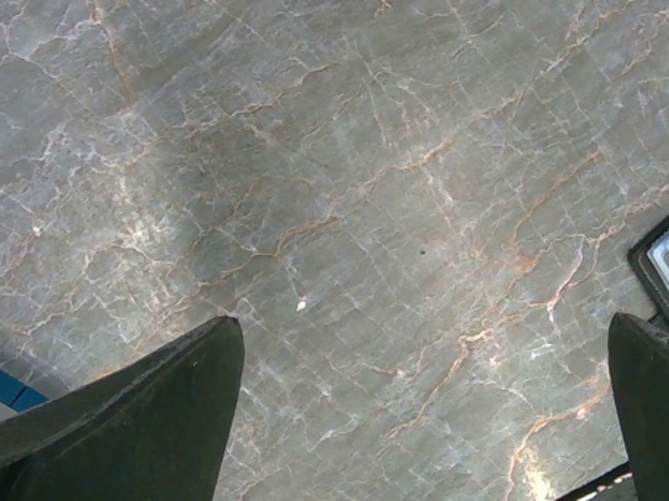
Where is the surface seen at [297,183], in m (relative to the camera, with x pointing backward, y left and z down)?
(-0.274, 0.015, -0.028)

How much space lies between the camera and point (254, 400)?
0.292 metres

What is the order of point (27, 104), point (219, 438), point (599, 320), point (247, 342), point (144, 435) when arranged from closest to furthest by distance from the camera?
point (144, 435)
point (219, 438)
point (27, 104)
point (247, 342)
point (599, 320)

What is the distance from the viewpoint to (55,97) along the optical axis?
25.4cm

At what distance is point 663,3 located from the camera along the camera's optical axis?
0.282m

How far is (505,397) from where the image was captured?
12.29 inches

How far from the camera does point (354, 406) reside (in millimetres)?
300

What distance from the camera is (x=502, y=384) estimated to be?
12.23 inches

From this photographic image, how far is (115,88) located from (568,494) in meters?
0.299

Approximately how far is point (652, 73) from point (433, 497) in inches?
9.35

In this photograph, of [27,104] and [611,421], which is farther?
[611,421]

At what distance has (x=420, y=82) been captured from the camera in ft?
0.895

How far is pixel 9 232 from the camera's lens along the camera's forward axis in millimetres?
262

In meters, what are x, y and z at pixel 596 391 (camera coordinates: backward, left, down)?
(-0.321, -0.139, 0.076)

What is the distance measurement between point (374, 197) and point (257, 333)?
7.9 cm

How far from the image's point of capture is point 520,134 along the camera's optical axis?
0.933 ft

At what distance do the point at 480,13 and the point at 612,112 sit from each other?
0.081 metres

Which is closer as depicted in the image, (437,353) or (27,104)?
(27,104)

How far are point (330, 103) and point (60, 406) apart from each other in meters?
0.193

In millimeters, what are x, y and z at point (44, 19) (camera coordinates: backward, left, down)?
(-248, 104, -84)

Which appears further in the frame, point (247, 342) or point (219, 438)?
point (247, 342)

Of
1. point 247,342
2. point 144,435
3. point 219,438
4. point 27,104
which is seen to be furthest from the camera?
point 247,342

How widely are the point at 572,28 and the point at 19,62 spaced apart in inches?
8.93
